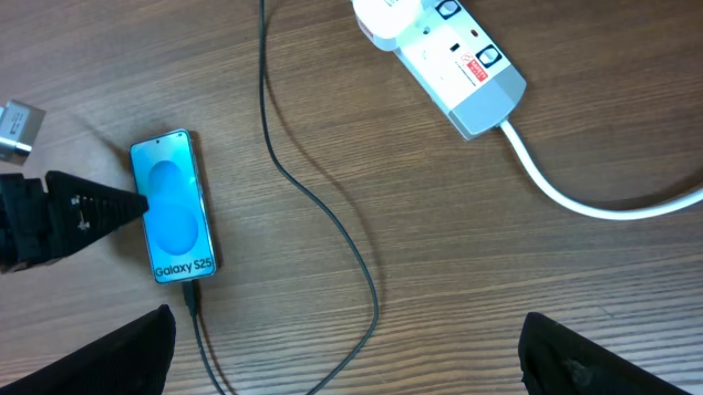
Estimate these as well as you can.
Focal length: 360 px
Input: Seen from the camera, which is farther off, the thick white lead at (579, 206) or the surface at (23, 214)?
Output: the thick white lead at (579, 206)
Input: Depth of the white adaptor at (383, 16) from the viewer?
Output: approximately 28.1 cm
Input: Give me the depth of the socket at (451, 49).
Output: approximately 30.2 cm
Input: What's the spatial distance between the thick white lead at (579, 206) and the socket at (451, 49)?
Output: approximately 16.9 cm
